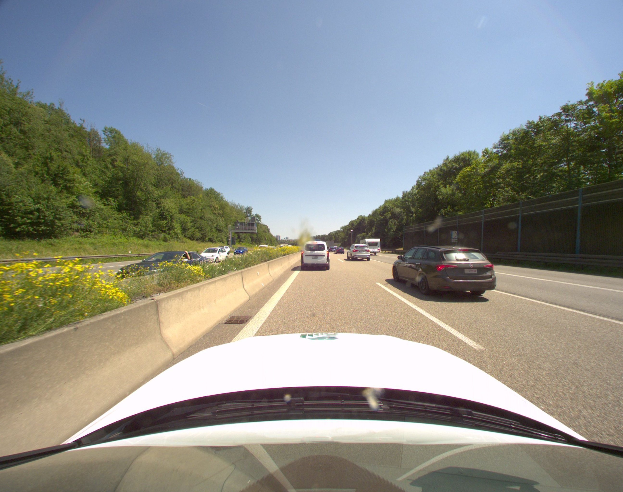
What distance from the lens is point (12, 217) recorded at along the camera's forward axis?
2243 centimetres

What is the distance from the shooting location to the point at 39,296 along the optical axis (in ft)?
6.31

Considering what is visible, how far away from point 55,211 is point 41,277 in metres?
34.1

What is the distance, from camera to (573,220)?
46.6 ft

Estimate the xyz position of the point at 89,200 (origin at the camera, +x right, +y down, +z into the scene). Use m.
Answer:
(-32.41, -6.19, 33.38)

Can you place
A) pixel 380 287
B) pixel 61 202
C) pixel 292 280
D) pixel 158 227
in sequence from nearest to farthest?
pixel 380 287 < pixel 292 280 < pixel 61 202 < pixel 158 227

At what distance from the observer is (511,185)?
2230cm

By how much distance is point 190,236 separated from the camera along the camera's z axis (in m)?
60.5

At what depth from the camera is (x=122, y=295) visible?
269 cm

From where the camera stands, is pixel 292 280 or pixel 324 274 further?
pixel 324 274

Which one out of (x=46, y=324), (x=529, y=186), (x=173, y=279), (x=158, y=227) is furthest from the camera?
(x=158, y=227)

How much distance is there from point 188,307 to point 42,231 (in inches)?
1413

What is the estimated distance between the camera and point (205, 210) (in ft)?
245

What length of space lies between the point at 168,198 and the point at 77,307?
61848mm

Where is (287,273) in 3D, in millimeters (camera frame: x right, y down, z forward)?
(-1530, 1572, 12734)

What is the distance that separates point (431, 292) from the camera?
6.63 metres

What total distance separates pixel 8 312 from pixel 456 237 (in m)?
29.7

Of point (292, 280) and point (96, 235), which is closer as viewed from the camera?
point (292, 280)

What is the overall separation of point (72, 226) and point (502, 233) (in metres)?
44.8

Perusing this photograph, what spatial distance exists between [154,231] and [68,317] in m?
52.6

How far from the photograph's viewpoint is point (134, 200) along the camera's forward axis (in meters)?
44.2

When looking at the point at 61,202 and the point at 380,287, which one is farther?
the point at 61,202

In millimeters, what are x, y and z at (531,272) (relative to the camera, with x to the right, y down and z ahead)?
(11302, 1456, 12241)
